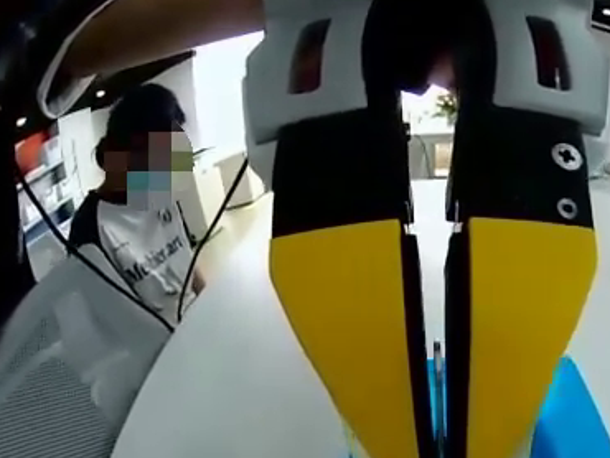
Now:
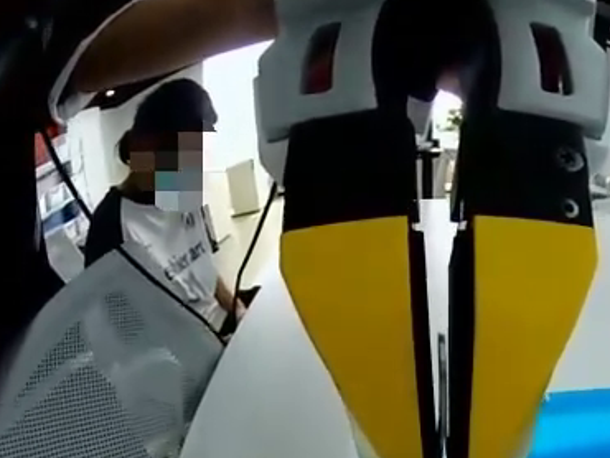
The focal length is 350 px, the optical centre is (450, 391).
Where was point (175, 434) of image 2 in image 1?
[123, 414]
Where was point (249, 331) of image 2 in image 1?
[193, 318]
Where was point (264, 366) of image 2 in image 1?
[197, 349]
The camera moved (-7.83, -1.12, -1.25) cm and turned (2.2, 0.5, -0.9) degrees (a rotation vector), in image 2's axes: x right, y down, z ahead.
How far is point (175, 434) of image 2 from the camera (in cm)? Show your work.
Same point in image 1: (123, 414)
Lens distortion: too large to triangulate
Estimated depth ≈ 23.3 cm
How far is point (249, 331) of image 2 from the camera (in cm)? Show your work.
Same point in image 1: (193, 318)
Lens distortion: too large to triangulate
Estimated depth ≈ 32.4 cm
